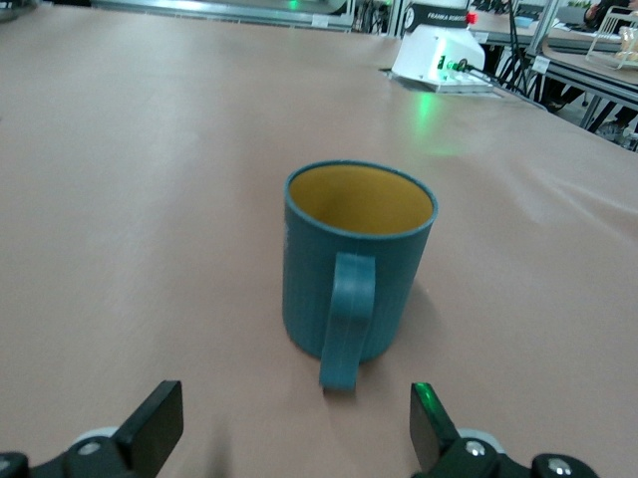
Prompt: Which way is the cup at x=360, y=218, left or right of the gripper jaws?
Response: Right.

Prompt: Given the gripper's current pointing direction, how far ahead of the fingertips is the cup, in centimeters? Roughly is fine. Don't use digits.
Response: Eight centimetres.

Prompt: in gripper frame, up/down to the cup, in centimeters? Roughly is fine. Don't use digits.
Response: Seven centimetres up.

